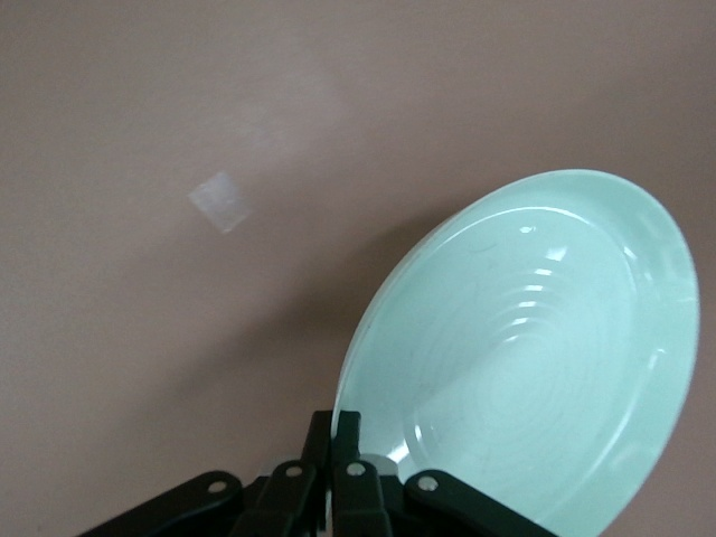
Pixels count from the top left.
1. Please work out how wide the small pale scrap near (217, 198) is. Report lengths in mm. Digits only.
29
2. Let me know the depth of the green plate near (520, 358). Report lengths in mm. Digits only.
190
